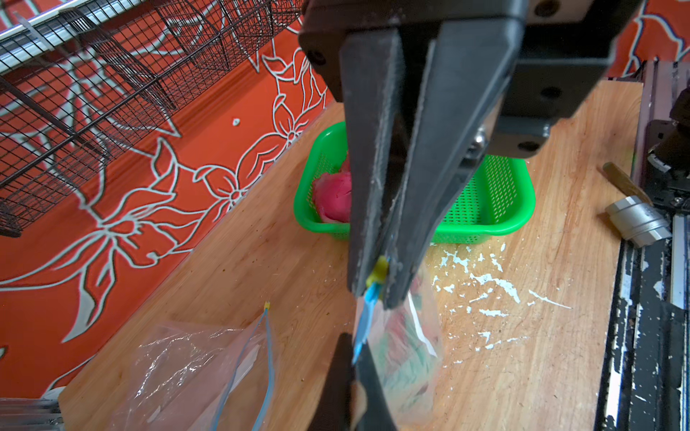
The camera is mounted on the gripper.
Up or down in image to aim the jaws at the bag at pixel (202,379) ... down
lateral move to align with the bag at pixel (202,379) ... left by 24.3 cm
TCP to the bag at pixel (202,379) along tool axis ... 17.4 cm
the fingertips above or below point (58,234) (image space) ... below
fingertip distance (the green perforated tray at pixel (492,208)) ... 41.5 cm
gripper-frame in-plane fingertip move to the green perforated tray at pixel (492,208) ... right by 25.0 cm and down by 10.3 cm
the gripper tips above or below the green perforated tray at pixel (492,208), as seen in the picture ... below
